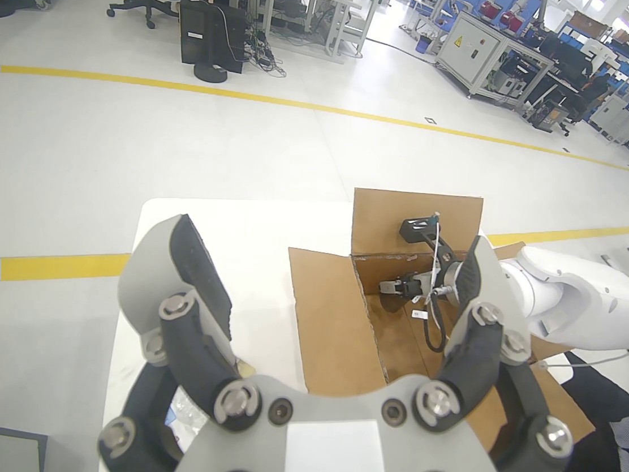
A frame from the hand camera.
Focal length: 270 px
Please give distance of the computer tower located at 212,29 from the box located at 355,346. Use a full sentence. distance from the computer tower located at 212,29 to the box located at 355,346 is roughly 254.8 cm
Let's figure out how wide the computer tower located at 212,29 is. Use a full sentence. The true width of the computer tower located at 212,29 is 47.2 cm.
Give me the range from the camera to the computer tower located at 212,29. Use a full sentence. In this image, the depth of the computer tower located at 212,29 is roughly 200.0 cm.
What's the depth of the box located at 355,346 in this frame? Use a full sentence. Judging by eye, the box located at 355,346 is 35.8 cm from the camera.
